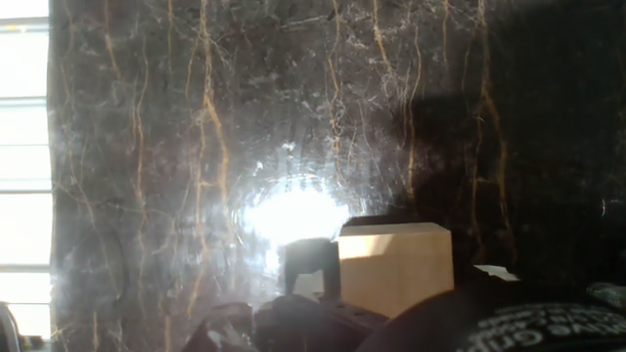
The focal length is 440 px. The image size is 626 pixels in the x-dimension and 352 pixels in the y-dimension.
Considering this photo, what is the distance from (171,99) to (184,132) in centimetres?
1.9

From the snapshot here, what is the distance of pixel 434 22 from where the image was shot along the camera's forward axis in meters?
0.233

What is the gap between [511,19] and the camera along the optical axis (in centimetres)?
23.1

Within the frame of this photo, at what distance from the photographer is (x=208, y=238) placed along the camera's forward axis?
241 millimetres

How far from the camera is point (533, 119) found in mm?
230

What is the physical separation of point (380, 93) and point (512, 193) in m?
0.086

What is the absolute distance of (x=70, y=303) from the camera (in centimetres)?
24.6

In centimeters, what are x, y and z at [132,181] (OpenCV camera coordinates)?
(-10.2, 0.1, 24.3)

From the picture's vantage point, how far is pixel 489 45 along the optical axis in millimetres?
232

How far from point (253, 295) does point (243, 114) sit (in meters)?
0.098

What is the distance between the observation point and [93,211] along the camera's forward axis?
0.803 feet

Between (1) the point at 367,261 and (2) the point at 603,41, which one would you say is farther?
(2) the point at 603,41

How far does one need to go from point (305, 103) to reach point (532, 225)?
13.5 centimetres

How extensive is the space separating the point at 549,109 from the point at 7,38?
29.8 centimetres

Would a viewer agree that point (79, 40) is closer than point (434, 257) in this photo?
No

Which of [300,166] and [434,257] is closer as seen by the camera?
[434,257]

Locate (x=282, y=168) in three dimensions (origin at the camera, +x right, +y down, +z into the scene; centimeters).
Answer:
(-2.0, -0.6, 23.8)

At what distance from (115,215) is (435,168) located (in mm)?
175

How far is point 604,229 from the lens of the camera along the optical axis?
22.8 centimetres

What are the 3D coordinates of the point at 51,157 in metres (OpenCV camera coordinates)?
(-0.149, -0.012, 0.247)

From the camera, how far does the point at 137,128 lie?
24.3cm
